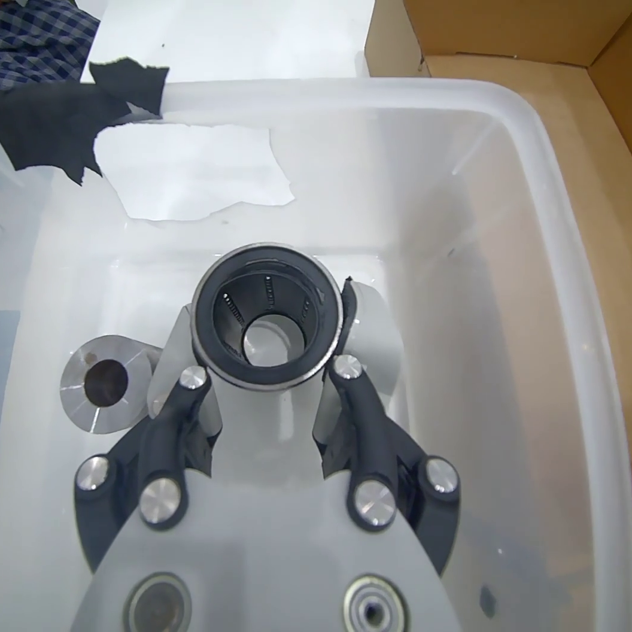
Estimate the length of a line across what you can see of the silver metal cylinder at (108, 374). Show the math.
Actual span ≈ 3.8 cm
Opposite edges: (95, 433), (117, 335)
Apparent span = √((117 − 95)² + (433 − 335)²) = 100 px
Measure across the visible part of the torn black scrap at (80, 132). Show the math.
Actual span ≈ 2.9 cm
Opposite edges: (68, 80), (89, 169)
Apparent span = √((89 − 68)² + (169 − 80)²) = 91 px
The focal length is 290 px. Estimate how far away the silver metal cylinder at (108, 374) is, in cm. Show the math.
Distance = focal length × actual span ÷ apparent span = 290 × 3.8 ÷ 100 = 11.0 cm
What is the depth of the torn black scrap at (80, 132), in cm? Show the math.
Distance = focal length × actual span ÷ apparent span = 290 × 2.9 ÷ 91 = 9.2 cm
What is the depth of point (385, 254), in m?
0.169
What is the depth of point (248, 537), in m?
0.053
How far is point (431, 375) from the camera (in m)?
0.133
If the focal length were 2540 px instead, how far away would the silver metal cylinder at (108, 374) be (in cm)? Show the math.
Distance = focal length × actual span ÷ apparent span = 2540 × 3.8 ÷ 100 = 96.5 cm
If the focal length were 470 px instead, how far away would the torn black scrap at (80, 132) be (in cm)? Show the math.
Distance = focal length × actual span ÷ apparent span = 470 × 2.9 ÷ 91 = 15.0 cm
